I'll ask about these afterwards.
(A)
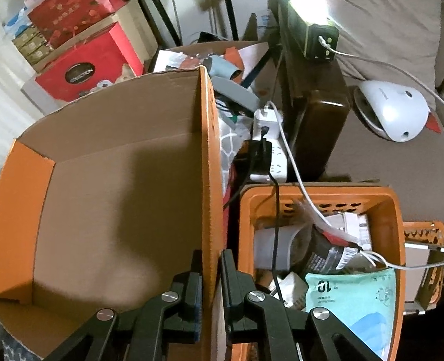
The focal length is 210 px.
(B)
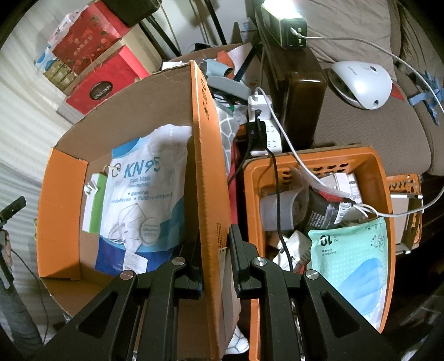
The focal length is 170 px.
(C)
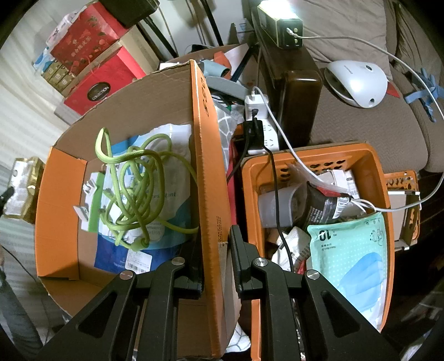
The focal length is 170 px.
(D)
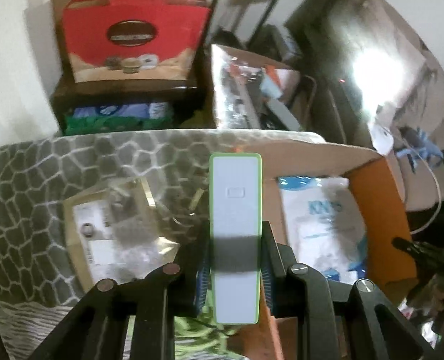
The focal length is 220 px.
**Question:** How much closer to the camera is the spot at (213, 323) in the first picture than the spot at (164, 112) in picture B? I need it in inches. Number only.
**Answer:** 4

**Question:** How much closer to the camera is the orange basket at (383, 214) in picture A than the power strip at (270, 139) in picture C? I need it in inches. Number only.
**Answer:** 5

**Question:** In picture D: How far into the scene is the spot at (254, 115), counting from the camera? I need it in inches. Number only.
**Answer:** 23

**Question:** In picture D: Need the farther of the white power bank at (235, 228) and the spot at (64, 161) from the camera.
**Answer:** spot at (64, 161)

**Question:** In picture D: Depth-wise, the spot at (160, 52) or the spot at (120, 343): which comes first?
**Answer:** spot at (120, 343)

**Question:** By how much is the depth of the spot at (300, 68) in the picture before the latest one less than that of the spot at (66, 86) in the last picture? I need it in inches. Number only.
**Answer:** 8

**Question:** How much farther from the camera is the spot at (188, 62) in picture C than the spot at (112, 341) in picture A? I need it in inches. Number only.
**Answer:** 4

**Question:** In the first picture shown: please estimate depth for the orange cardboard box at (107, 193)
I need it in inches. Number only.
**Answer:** 9

